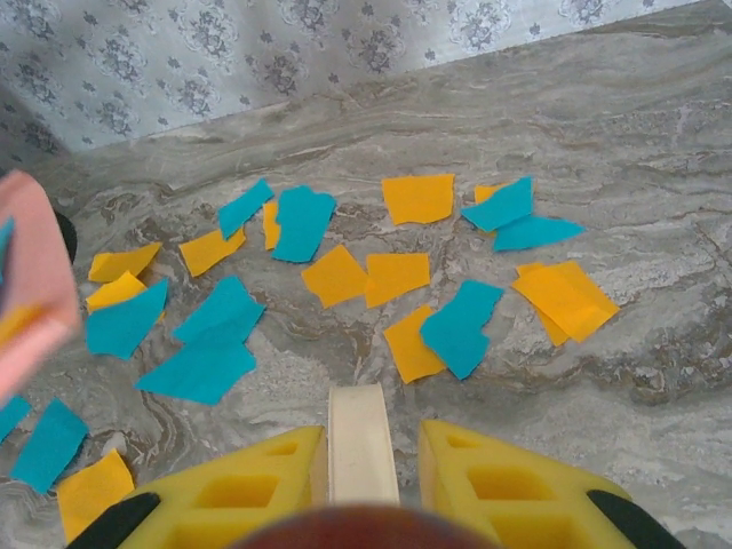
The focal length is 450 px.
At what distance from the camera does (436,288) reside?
342 millimetres

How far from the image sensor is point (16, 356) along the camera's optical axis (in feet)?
0.424

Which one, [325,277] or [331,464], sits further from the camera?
[325,277]

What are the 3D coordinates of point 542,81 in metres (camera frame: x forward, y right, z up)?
(0.454, 0.179, 0.198)

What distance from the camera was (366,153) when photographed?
457 mm

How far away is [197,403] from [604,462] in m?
0.275

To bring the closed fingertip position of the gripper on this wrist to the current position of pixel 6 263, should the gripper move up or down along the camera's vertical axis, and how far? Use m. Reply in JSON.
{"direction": "up", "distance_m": 0.040}

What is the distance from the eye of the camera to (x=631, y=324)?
28.9cm

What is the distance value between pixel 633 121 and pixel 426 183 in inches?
7.46

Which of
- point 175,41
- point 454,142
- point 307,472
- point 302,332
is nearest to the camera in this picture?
point 307,472

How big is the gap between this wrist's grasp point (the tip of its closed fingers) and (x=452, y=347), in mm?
223

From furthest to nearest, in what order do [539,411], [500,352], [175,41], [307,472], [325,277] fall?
[175,41], [325,277], [500,352], [539,411], [307,472]

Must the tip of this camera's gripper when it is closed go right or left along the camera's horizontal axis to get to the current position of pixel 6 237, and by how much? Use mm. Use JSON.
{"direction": "left", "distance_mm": 165}

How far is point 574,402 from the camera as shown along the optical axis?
270mm

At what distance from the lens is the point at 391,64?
20.49 inches

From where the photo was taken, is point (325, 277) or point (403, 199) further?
point (403, 199)

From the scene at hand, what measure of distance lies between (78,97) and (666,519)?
69.6 cm

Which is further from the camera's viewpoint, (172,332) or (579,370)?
(172,332)

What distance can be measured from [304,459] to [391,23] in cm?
51.2

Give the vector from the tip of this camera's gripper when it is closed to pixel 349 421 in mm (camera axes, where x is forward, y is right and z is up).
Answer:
(3, -5, 4)

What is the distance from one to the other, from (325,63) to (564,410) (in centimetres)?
44.6

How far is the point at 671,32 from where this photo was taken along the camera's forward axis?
1.473 ft

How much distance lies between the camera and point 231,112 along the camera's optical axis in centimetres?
56.8

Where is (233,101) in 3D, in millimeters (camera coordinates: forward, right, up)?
(556, -167, 217)

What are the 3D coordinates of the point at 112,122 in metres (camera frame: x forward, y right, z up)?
(0.578, -0.333, 0.199)

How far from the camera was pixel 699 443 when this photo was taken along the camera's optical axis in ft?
0.794

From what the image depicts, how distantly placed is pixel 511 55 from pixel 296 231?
31.6 centimetres
